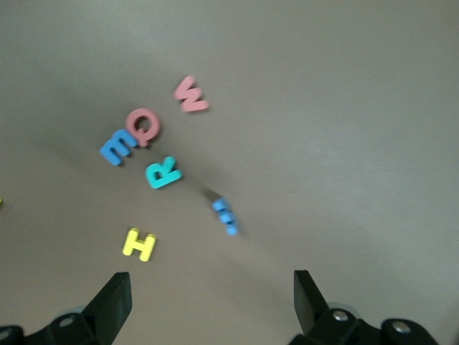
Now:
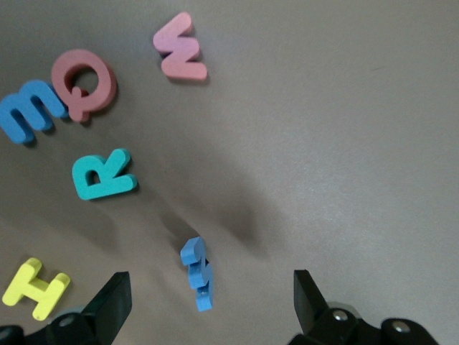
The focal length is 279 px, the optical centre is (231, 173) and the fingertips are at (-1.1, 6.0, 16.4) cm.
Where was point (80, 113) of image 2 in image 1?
[144, 142]
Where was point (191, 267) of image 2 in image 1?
[220, 211]
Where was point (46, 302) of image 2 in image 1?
[146, 250]
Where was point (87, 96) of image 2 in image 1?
[146, 132]
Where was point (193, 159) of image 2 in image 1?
[209, 154]
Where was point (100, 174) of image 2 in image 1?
[161, 172]
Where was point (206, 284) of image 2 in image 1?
[231, 220]
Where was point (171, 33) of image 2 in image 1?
[184, 88]
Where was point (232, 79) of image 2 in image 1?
[222, 104]
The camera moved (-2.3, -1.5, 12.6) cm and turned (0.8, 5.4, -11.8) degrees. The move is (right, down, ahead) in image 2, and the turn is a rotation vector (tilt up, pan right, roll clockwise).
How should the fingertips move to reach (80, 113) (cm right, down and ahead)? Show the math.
Match in image 1: (144, 142)
Lens distortion: small
Without the rotation = (144, 142) rotated by (-0.8, -5.4, 11.8) degrees = (123, 125)
Disparity in x = 123 − 80 = 43 px
Pixels from centre = 123 − 231 = -108 px
Depth = (focal length × move right − pixels from centre × move ahead) ÷ disparity = (279 × (-2.3) − (-108) × 12.6) ÷ 43 = (-641.7 − (-1360.8)) ÷ 43 = 719.1 ÷ 43 = 16.7 cm
Right of the camera = (x − centre x) × depth ÷ focal length = (80 − 231) × 16.7 ÷ 279 = -9.0 cm
Down from the camera = (y − centre y) × depth ÷ focal length = (113 − 173) × 16.7 ÷ 279 = -3.6 cm
Offset = (right, down, depth) − fingertips = (-9.0, -3.6, 16.7) − (-1.1, 6.0, 16.4) = (-7.9, -9.6, 0.3) cm
Between the fingers? no
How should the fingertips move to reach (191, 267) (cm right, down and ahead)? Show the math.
Match in image 1: (220, 211)
Lens distortion: small
Without the rotation = (220, 211) rotated by (-0.8, -5.4, 11.8) degrees = (186, 210)
Disparity in y = 210 − 267 = -57 px
Pixels from centre = 210 − 173 = 37 px
Depth = (focal length × move down − pixels from centre × move ahead) ÷ disparity = (279 × (-1.5) − 37 × 12.6) ÷ (-57) = (-418.5 − 466.2) ÷ (-57) = -884.7 ÷ (-57) = 15.5 cm
Right of the camera = (x − centre x) × depth ÷ focal length = (191 − 231) × 15.5 ÷ 279 = -2.2 cm
Down from the camera = (y − centre y) × depth ÷ focal length = (267 − 173) × 15.5 ÷ 279 = 5.2 cm
Offset = (right, down, depth) − fingertips = (-2.2, 5.2, 15.5) − (-1.1, 6.0, 16.4) = (-1.1, -0.8, -0.9) cm
Between the fingers? yes
